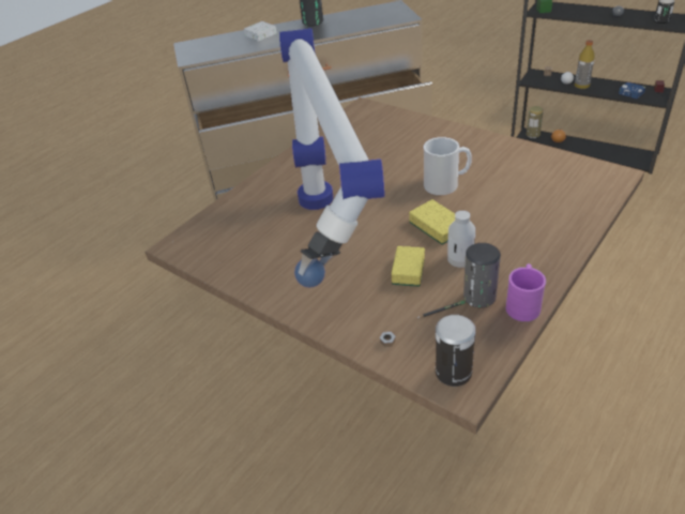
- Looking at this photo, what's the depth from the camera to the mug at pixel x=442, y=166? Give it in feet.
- 4.9 ft
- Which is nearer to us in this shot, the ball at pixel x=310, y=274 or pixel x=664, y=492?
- The ball at pixel x=310, y=274
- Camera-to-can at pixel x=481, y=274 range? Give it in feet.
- 3.9 ft
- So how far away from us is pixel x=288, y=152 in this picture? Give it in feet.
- 5.8 ft
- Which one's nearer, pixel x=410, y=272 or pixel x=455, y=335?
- Pixel x=455, y=335
